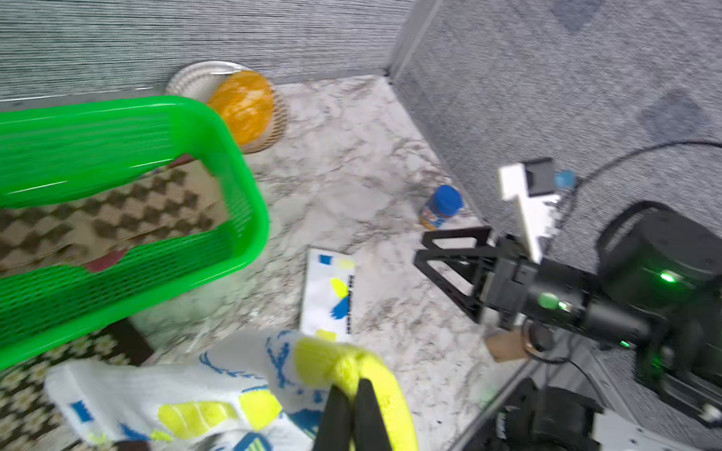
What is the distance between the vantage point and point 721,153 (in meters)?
0.50

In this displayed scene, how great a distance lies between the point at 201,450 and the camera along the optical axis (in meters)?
0.37

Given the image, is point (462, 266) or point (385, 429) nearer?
point (385, 429)

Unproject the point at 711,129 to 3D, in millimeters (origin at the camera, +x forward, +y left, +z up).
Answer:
(495, -520, 137)

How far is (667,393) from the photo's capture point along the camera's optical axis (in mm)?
267

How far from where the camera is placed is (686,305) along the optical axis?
0.825 ft

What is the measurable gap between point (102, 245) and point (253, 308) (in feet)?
0.66

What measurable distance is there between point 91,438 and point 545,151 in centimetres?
81.2

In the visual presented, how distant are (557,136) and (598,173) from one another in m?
0.10

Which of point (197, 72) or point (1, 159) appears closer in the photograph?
point (1, 159)

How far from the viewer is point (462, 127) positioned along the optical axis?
78.4cm

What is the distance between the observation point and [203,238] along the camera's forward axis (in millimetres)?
465

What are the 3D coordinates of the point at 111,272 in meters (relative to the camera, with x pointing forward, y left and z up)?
(0.396, 0.324, -0.057)

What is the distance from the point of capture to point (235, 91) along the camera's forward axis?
0.51 metres

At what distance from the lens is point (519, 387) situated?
587mm

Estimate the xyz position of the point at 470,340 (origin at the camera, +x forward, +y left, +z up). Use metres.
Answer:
(0.592, -0.196, -0.194)

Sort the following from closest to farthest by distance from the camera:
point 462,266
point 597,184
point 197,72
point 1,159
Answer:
point 462,266 < point 1,159 < point 197,72 < point 597,184

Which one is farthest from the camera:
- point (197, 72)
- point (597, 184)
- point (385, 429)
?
point (597, 184)

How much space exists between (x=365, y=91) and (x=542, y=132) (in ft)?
1.31

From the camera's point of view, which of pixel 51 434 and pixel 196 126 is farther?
pixel 196 126

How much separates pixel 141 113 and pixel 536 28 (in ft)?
2.30

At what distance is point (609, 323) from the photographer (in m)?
0.28

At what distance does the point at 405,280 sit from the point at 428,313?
67 mm
